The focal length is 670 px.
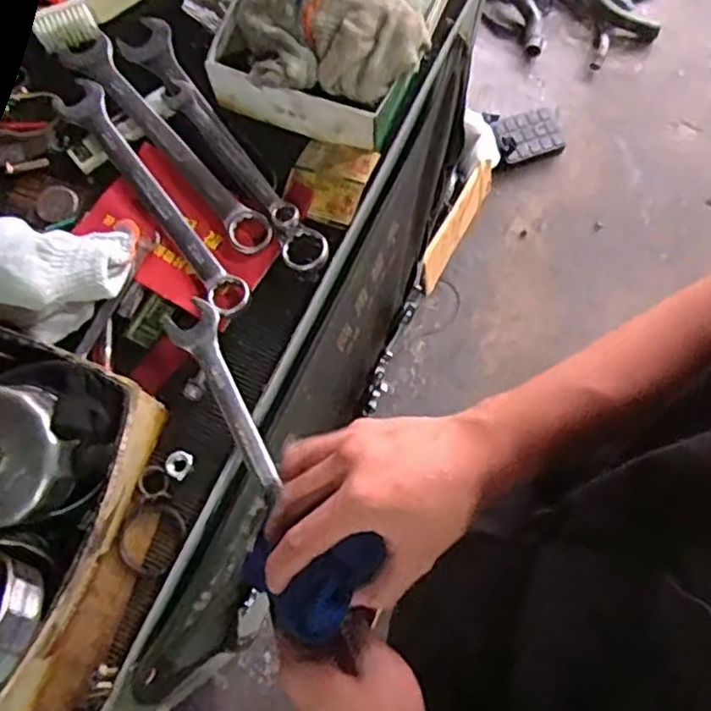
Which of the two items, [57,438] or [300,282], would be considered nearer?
[57,438]

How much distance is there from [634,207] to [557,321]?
35.6 centimetres

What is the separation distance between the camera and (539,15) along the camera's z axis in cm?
176.7

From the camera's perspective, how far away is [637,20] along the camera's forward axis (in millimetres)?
1788

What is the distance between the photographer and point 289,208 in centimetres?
50.0

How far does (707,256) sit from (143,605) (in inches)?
61.92

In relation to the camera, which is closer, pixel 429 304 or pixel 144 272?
pixel 144 272

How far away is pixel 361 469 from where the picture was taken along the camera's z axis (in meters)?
0.368

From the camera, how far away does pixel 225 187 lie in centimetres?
51.4

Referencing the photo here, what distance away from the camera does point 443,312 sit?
1554mm

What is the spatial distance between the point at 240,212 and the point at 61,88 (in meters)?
0.191

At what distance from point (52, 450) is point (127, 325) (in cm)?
14.1

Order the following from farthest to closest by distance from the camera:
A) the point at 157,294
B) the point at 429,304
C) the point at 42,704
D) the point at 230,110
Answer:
the point at 429,304
the point at 230,110
the point at 157,294
the point at 42,704

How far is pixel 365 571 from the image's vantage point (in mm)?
376

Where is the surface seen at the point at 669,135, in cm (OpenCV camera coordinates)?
(79.7, -56.0, 170.1)

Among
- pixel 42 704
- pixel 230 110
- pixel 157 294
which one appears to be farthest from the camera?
pixel 230 110

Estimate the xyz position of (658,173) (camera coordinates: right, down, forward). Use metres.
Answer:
(0.752, -0.453, 1.662)

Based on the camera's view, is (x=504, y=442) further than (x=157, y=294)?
No

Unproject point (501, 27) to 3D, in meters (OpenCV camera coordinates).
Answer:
(0.383, -0.860, 1.755)

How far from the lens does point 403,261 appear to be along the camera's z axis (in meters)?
0.607

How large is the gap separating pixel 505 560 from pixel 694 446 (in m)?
0.192

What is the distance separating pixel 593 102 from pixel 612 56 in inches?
6.27

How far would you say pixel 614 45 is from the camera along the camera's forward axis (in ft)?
5.782
